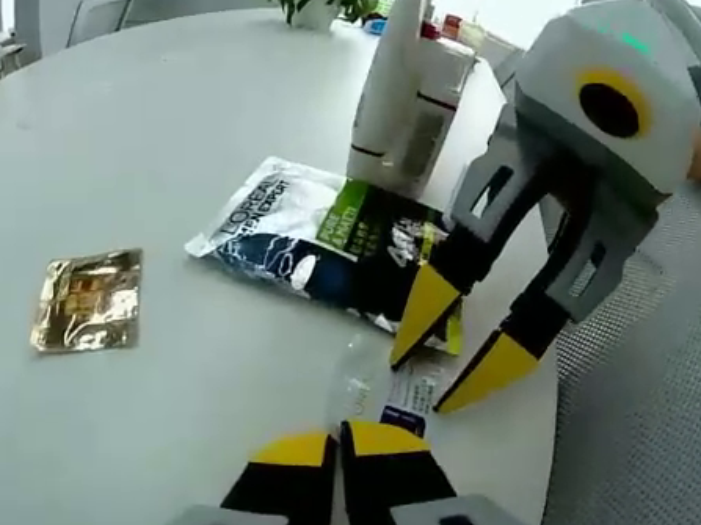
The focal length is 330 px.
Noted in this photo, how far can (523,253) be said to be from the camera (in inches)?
9.64

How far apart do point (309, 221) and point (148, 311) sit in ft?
0.357

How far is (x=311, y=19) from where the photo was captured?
0.787 meters

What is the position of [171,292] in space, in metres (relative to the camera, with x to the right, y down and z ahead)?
(-0.091, 0.015, 0.151)

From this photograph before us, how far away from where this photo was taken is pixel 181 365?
0.127 metres

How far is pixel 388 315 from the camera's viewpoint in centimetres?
17.0

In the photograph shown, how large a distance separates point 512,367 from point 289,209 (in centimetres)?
15.6

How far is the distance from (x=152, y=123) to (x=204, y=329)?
9.47 inches

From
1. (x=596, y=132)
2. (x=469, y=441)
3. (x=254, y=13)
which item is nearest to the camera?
(x=596, y=132)

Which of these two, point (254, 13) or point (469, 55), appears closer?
point (469, 55)

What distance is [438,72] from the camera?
0.183m

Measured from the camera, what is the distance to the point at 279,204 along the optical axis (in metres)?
0.208

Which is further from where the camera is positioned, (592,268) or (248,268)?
(248,268)

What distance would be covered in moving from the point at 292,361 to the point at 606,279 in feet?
0.464

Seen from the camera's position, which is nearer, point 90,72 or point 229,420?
point 229,420

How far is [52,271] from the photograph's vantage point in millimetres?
135

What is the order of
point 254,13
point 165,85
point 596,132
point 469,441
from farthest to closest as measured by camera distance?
1. point 254,13
2. point 165,85
3. point 469,441
4. point 596,132

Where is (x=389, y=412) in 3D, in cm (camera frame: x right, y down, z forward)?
(1.8, 6.6, 13.6)

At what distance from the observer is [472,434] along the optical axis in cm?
13.6

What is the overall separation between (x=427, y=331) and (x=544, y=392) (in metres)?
0.097

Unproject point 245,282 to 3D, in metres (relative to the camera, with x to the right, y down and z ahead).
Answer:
(-0.054, 0.010, 0.166)

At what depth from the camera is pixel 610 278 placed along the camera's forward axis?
0.104 meters

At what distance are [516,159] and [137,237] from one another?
0.205 metres
